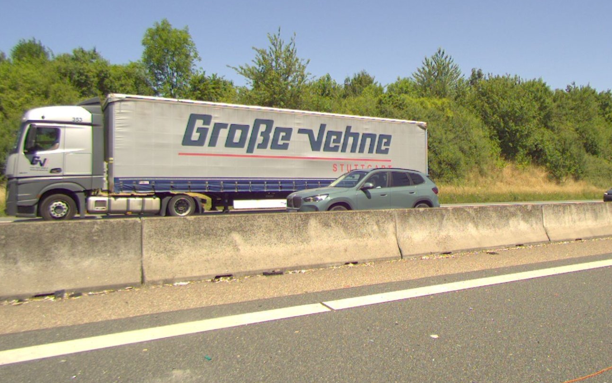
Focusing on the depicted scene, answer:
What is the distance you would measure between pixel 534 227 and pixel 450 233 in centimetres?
246

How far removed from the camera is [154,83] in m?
30.7

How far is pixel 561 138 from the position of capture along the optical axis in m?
46.0

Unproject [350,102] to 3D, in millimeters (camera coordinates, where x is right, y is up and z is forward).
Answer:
(3850, 7306, 39439)

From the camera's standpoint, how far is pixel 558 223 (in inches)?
392

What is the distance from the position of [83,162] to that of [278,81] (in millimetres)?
19079

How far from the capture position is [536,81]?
53.3 m

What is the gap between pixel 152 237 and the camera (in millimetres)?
6244

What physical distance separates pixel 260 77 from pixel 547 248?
2926 cm

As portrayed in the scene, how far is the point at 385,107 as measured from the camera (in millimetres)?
37356

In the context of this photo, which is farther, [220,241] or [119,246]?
[220,241]

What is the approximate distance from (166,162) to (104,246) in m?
11.2

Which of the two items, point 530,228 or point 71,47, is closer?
point 530,228

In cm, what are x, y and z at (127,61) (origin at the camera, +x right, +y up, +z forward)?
(-1115, 789, 3035)

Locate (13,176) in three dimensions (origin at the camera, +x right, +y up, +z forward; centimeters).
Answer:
(-650, 35, 1119)

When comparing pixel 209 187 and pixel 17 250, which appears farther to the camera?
pixel 209 187

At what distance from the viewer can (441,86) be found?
4484 cm

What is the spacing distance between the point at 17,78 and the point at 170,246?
296 inches

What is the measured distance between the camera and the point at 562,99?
49529mm

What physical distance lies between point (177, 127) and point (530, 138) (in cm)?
3705

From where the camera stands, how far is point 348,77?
4975 centimetres

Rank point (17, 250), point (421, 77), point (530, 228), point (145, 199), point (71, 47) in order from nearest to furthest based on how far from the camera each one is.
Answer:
1. point (17, 250)
2. point (530, 228)
3. point (145, 199)
4. point (71, 47)
5. point (421, 77)

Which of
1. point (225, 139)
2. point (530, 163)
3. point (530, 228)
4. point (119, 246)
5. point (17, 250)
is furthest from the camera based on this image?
point (530, 163)
